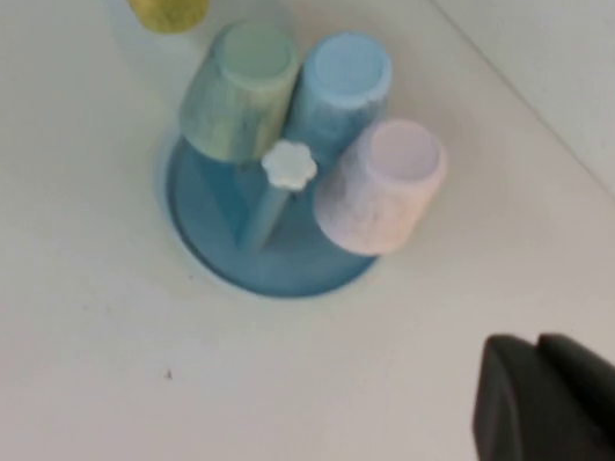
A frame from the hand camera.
required jaw opening for the cup at (380,188): 6.5 cm.
object length the cup at (380,188): 10.1 cm.
